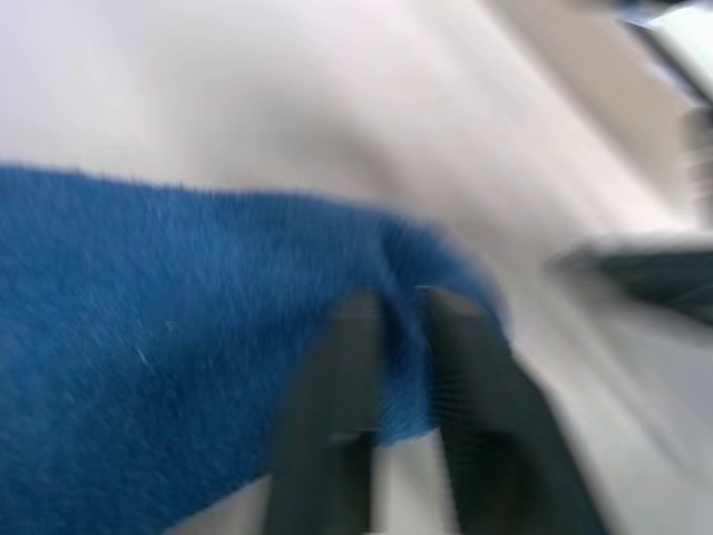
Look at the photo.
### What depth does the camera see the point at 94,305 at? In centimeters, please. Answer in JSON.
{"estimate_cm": 8.4}

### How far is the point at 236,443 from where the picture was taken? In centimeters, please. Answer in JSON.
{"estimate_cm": 8.1}

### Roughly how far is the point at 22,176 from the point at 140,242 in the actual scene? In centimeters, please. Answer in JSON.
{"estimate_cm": 2.8}

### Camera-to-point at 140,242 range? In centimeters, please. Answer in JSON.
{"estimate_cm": 9.4}

